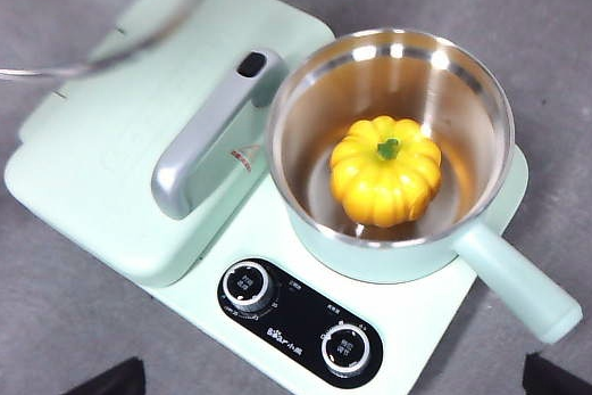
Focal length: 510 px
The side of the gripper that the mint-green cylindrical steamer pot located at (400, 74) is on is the right.
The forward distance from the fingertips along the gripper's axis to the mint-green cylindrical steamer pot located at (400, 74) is 0.270 m.
